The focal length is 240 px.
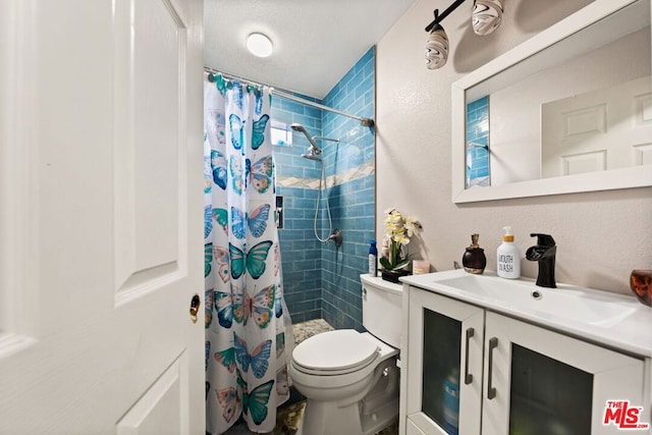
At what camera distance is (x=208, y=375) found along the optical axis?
4.31 feet

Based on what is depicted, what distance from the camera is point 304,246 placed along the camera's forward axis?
2396 millimetres

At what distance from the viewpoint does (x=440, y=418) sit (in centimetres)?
83

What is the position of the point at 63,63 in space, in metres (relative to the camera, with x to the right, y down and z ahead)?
(-0.32, -0.19, 0.30)

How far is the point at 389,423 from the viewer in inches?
51.7

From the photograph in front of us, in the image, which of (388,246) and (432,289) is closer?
(432,289)

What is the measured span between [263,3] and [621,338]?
1.97 m

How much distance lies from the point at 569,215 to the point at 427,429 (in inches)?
34.7

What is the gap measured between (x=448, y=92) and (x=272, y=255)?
1.28 meters

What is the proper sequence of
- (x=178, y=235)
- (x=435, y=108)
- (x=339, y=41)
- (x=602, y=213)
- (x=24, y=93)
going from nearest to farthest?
(x=24, y=93)
(x=178, y=235)
(x=602, y=213)
(x=435, y=108)
(x=339, y=41)

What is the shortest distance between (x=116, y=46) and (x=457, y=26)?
140cm

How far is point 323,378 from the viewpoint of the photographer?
3.56 feet

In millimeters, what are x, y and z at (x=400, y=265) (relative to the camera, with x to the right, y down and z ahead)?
(411, 263, 1342)

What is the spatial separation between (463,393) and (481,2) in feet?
4.40

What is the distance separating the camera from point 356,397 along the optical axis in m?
1.18

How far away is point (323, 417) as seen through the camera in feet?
3.74

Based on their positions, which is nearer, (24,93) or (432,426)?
(24,93)

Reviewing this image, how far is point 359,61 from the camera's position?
1.90 meters

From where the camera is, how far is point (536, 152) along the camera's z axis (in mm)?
918

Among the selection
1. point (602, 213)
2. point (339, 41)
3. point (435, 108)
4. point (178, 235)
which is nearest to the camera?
point (178, 235)

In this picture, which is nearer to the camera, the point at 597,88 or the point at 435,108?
the point at 597,88

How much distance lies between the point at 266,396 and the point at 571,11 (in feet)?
6.83

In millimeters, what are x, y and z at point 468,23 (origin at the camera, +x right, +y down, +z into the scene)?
(653, -890, 1124)
